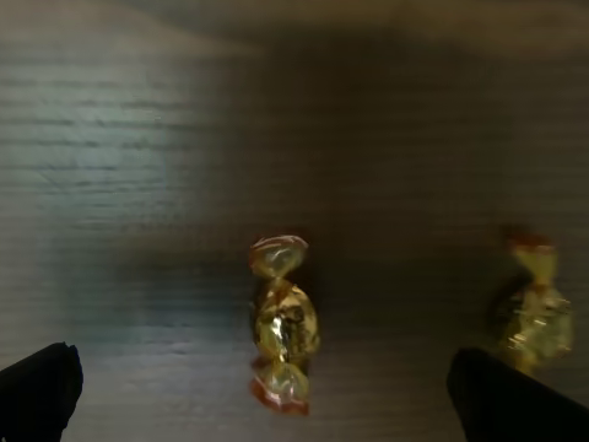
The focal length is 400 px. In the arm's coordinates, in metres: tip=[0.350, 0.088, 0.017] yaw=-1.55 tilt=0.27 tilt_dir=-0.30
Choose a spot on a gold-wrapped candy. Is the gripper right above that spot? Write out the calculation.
Gold-wrapped candy: at (281, 325)
Going straight down, the gripper lands at: (265, 316)
Error right in the image ≈ 0.005 m
Error up in the image ≈ -0.002 m
Image right, in the arm's axes = (cos(yaw), sin(yaw)) = (cos(-1.55), sin(-1.55)) = (0.021, -1.000)
Image up, in the arm's axes = (-sin(yaw), cos(yaw)) = (1.000, 0.021)
Move = error right × image right + error up × image up = 0.005 × (0.021, -1.000) + (-0.002) × (1.000, 0.021) = (-0.002, -0.005) m
Target = tip + move = (0.350, 0.088) + (-0.002, -0.005) = (0.348, 0.083) m
Distance to move = √((-0.002)² + (-0.005)²) = 0.005 m
Lined up (within 0.02 m)? 0.005 < 0.02, so yes
